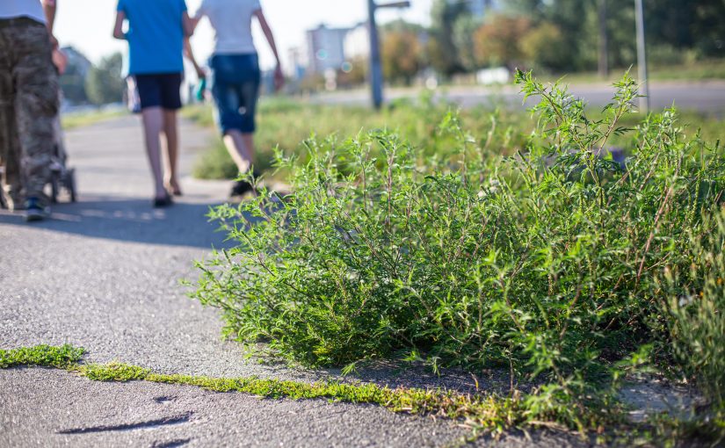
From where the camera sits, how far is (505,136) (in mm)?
3984

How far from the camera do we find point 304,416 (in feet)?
7.91

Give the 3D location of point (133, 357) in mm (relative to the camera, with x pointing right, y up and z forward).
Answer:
(-944, -548, 3074)

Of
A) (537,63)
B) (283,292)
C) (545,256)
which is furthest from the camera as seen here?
(537,63)

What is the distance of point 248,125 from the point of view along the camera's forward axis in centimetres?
643

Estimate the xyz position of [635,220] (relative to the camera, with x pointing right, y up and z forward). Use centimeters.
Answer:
(92, 1, 251)

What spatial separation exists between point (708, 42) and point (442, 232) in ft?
167

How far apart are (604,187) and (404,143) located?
2.64 feet

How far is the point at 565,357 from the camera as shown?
224 cm

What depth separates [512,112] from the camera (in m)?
8.36

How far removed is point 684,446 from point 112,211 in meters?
5.37

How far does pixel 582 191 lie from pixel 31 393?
6.85 feet

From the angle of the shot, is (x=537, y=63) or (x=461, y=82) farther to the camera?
(x=461, y=82)

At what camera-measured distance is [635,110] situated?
104 inches

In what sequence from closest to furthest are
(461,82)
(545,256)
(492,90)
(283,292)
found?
(545,256)
(283,292)
(492,90)
(461,82)

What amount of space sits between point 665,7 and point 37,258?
2050 inches

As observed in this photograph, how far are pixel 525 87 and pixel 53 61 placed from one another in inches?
179

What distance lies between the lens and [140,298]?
3914 millimetres

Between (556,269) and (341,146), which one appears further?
(341,146)

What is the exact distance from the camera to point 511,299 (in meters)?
2.59

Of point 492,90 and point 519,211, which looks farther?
point 492,90

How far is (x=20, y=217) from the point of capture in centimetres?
583

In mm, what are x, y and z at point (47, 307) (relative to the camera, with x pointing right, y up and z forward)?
(-1557, -415, 3695)
